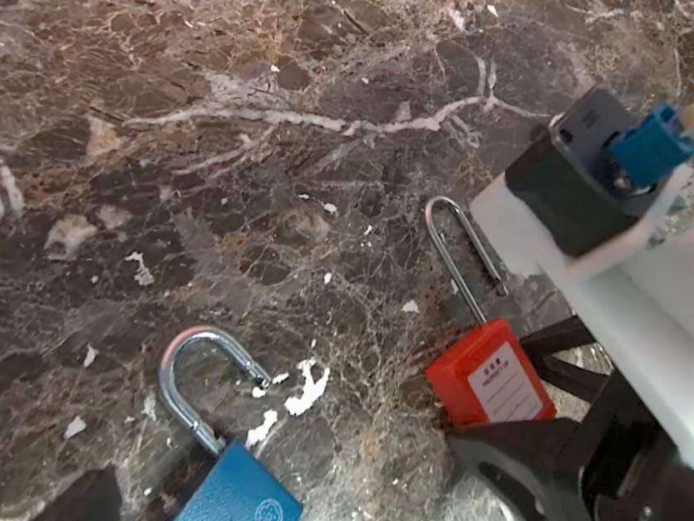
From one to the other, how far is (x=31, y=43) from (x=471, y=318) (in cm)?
21.1

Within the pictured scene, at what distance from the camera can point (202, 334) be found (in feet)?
0.686

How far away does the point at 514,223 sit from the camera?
0.518 feet

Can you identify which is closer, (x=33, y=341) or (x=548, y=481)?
(x=548, y=481)

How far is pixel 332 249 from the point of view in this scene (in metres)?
0.243

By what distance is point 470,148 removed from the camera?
0.945 feet

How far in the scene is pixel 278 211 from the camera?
0.776 feet

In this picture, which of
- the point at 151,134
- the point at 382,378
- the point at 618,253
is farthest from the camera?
the point at 382,378

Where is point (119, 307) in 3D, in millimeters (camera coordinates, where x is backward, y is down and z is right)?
(-205, 13, -79)

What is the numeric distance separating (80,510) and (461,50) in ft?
0.902

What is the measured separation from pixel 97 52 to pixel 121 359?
110 mm

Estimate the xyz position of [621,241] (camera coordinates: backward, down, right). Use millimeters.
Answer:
(-142, -5, 72)

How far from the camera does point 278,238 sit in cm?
23.4

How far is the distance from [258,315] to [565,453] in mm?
117

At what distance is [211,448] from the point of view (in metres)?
0.201

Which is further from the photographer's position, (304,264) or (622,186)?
(304,264)

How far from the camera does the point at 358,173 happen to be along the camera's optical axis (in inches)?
10.10

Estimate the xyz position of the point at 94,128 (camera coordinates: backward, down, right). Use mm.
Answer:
(-213, -48, -94)

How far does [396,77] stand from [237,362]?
151mm

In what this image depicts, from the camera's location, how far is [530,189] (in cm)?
14.8

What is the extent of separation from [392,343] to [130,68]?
0.151m

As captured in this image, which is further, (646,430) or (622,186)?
(646,430)

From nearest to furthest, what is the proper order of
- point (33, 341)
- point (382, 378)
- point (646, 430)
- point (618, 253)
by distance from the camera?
point (618, 253)
point (646, 430)
point (33, 341)
point (382, 378)
